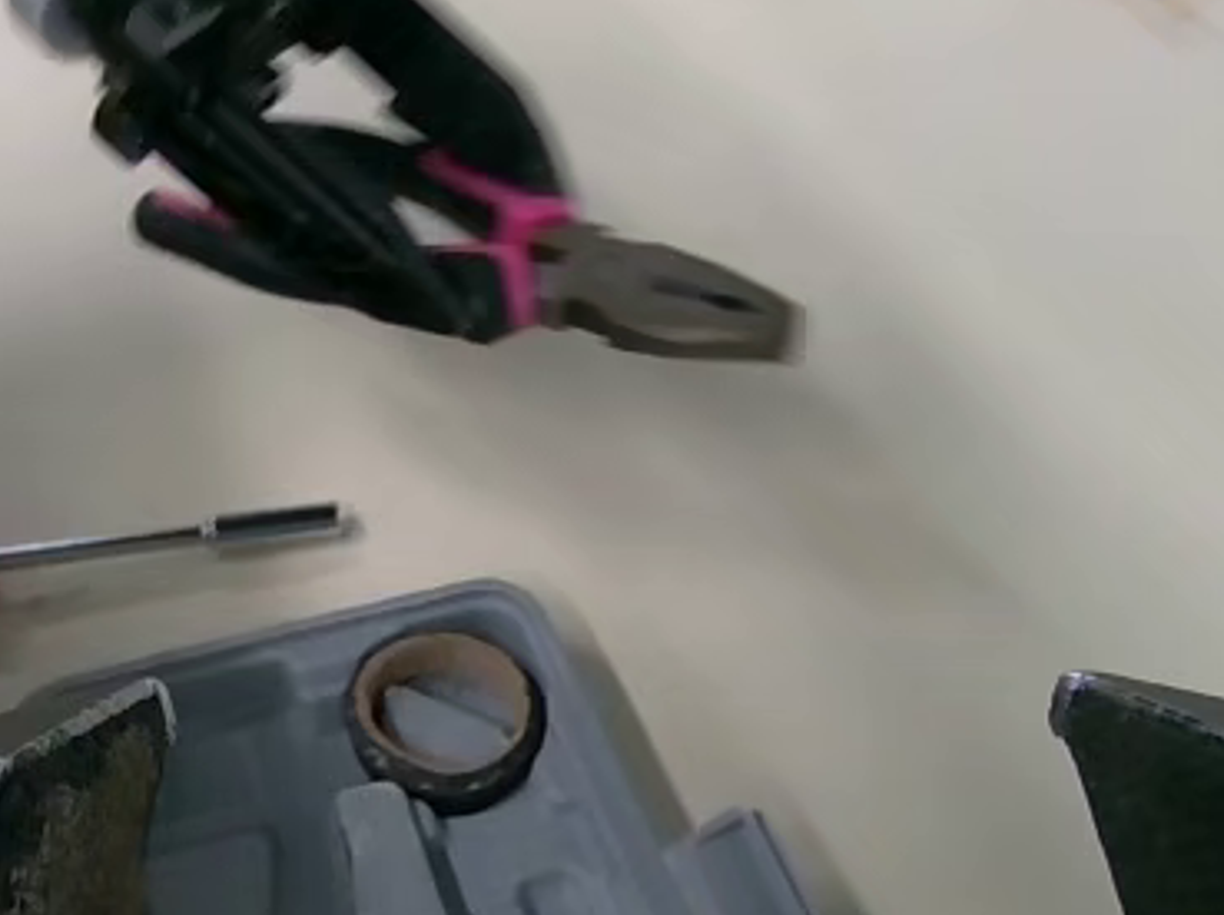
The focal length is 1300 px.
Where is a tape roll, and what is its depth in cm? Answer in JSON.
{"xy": [426, 658], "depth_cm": 29.0}
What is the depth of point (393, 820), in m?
0.259
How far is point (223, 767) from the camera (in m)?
0.273
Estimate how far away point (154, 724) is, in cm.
10.0
